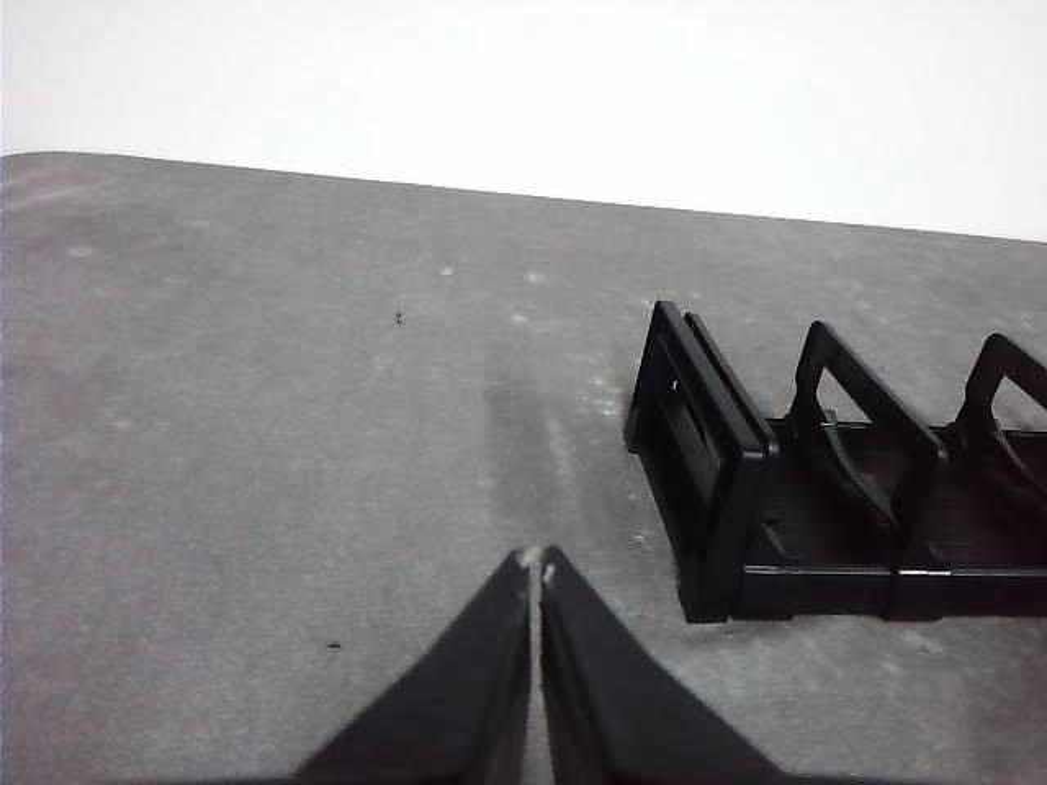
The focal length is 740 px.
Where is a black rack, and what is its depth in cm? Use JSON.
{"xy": [889, 515], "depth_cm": 29.8}
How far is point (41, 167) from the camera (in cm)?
62.8
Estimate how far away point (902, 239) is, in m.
0.737
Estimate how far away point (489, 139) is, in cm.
68.7
